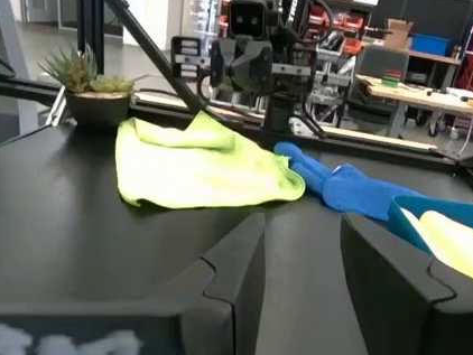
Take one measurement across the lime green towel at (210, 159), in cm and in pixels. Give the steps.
True span ≈ 23.2 cm
Endpoints: (117, 162), (286, 157)
Span in pixels = √((286 - 117)² + (162 - 157)²) = 169 px
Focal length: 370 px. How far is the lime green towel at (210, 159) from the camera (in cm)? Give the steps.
Distance = focal length · true span / span in pixels = 370 · 23.2 / 169 = 50.8 cm
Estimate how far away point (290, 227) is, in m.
0.41
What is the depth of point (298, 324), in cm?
28.5
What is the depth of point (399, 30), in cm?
348.2
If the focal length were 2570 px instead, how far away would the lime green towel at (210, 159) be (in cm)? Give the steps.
Distance = focal length · true span / span in pixels = 2570 · 23.2 / 169 = 352.8 cm
